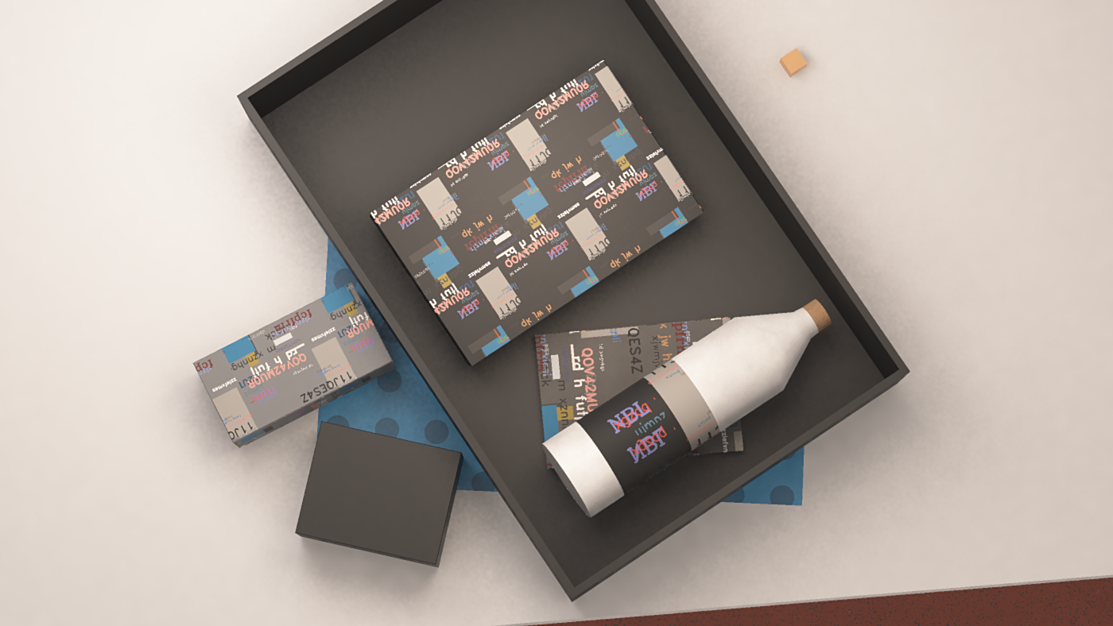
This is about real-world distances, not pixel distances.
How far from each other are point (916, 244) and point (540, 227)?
0.39 m

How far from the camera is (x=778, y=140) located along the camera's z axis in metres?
3.11

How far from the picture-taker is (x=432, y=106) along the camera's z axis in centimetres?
311.5

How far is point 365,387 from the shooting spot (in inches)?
121.30

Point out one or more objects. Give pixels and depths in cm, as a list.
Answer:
- cube (793, 62): 310.4 cm

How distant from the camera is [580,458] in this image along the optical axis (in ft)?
9.72

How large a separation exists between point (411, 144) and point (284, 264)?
18.0 centimetres

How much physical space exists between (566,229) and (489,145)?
11.5 cm

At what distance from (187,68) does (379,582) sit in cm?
56.9

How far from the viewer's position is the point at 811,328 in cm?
302.2

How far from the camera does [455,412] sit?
9.703 feet

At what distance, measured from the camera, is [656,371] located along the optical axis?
300.7 cm

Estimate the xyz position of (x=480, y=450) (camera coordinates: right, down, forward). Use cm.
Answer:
(-7.4, 13.5, 295.3)

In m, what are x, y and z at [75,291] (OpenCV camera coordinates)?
(-0.494, -0.022, 3.094)

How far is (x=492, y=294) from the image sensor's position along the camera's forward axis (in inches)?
119.23
